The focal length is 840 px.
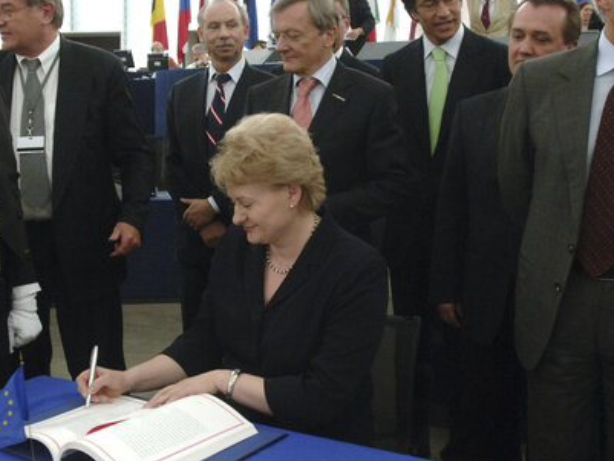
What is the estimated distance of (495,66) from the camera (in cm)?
316

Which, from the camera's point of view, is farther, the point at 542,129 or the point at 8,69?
the point at 8,69

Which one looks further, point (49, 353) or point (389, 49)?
point (389, 49)

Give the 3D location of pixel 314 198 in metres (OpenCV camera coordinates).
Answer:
(0.02, -0.08, 2.12)

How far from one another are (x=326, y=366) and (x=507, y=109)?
2.94 ft

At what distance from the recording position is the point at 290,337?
2027mm

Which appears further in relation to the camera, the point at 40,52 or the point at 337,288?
the point at 40,52

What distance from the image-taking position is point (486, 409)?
2.71 m

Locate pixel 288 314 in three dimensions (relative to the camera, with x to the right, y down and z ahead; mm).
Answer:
(-45, 204, 2042)

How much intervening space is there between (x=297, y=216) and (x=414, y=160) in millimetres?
1205

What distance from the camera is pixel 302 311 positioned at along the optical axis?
2.03 m

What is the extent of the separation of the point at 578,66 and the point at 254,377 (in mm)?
1126

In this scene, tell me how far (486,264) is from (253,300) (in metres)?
0.84

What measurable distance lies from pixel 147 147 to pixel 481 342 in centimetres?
148

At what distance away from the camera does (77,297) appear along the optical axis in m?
3.10

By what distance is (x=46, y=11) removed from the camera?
3.07m

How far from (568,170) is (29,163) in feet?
6.11

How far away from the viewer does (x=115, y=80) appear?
3187 millimetres

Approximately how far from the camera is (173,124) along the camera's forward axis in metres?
3.86

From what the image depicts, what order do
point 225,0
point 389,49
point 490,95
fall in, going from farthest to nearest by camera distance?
1. point 389,49
2. point 225,0
3. point 490,95

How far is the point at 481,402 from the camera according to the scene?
274cm

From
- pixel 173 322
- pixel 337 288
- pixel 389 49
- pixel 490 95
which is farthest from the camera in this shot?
pixel 389 49

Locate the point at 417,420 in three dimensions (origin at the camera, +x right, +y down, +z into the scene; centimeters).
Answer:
(30, 52, 231)
